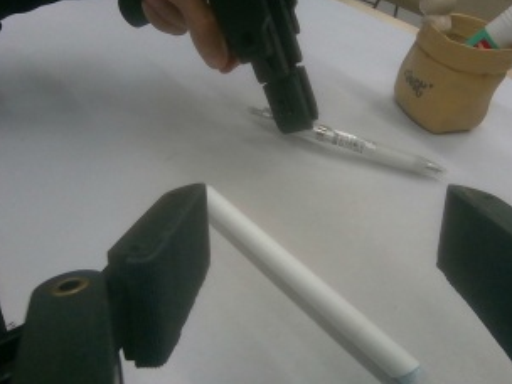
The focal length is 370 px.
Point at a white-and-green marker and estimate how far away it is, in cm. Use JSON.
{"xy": [504, 26], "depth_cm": 26.7}
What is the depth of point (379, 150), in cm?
27.2
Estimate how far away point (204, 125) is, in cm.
28.3
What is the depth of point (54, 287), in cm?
6.2
